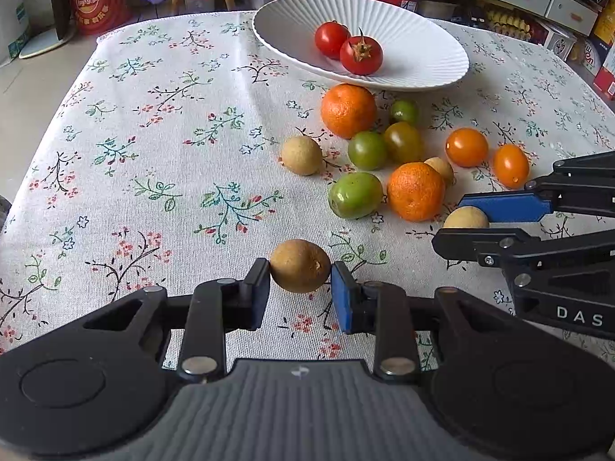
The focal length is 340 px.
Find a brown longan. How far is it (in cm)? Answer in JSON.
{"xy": [299, 265], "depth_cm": 14.3}
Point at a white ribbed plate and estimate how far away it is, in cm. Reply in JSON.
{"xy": [423, 49], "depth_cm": 31.2}
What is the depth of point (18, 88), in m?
0.821
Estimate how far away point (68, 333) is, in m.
0.060
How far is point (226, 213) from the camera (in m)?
0.201
